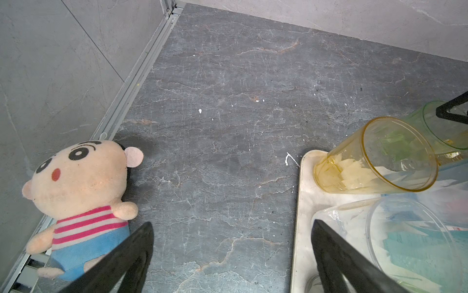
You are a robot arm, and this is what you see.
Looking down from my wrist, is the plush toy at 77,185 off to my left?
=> Yep.
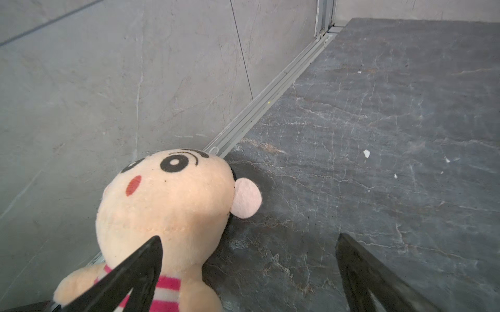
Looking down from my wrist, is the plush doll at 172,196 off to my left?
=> Yep.
